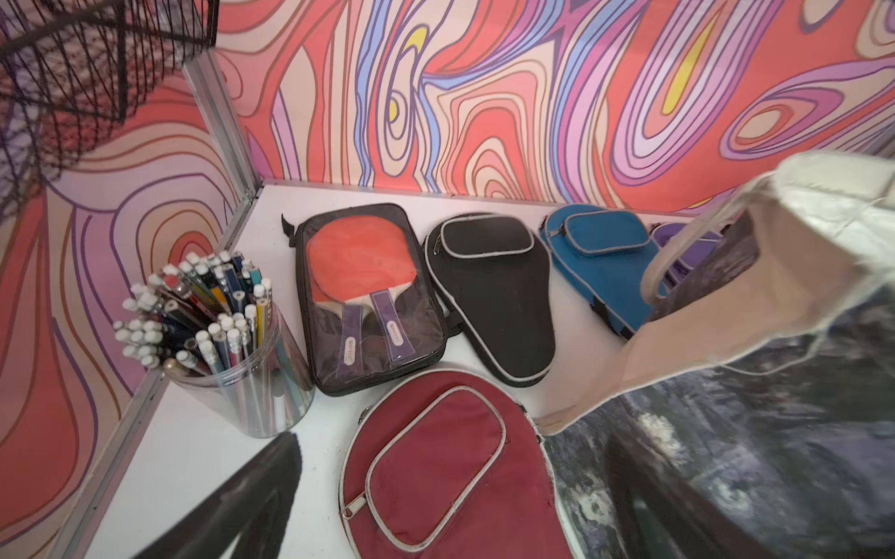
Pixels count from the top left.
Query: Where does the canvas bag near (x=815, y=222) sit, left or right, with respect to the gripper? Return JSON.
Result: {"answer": "right"}
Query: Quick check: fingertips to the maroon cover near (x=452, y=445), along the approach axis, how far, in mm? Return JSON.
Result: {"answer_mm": 142}
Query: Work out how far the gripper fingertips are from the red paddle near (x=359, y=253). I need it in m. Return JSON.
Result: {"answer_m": 0.400}
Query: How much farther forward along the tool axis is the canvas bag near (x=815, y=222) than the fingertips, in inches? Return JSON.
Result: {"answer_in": 3.9}
